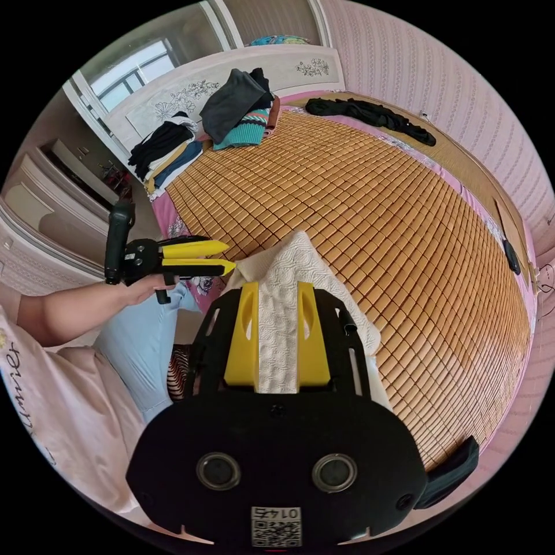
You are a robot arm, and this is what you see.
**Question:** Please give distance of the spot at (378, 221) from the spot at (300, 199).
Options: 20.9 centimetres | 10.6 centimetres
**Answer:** 20.9 centimetres

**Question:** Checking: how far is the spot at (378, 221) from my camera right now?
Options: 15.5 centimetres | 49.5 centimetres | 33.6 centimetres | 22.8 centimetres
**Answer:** 33.6 centimetres

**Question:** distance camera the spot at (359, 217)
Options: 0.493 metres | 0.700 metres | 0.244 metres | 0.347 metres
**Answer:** 0.347 metres

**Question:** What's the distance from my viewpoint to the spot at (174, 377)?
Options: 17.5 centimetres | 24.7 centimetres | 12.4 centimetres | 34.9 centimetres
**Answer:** 34.9 centimetres

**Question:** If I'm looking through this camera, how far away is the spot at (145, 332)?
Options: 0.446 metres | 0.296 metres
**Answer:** 0.296 metres

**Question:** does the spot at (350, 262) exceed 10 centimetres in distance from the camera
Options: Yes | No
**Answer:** Yes

